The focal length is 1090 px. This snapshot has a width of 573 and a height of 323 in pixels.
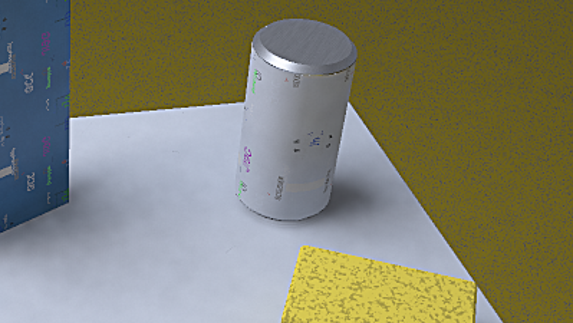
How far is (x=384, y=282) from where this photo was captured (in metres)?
0.641

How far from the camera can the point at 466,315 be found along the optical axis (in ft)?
2.057

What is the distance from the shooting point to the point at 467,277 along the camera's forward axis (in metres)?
0.716

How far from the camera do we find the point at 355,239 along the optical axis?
733 millimetres

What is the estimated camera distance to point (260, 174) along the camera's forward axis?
717 mm

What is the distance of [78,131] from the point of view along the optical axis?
31.21 inches

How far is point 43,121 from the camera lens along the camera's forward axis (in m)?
0.669
